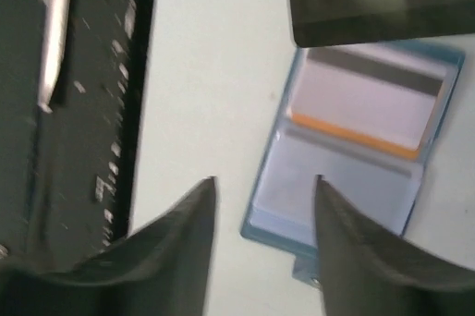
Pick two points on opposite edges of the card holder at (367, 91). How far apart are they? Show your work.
True size ~ 10.0 cm
Opposite edges: (273, 128), (422, 179)
Size in the image = sqrt((422 - 273)**2 + (179 - 128)**2) = 157 px
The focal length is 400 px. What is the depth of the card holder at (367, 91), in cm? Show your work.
Depth = focal length * true size / size in the image = 400 * 10.0 / 157 = 25.5 cm
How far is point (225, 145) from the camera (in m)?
0.271
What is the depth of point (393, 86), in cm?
25.0
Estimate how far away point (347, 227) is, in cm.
9.6
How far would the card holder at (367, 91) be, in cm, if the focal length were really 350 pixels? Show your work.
Depth = focal length * true size / size in the image = 350 * 10.0 / 157 = 22.3 cm
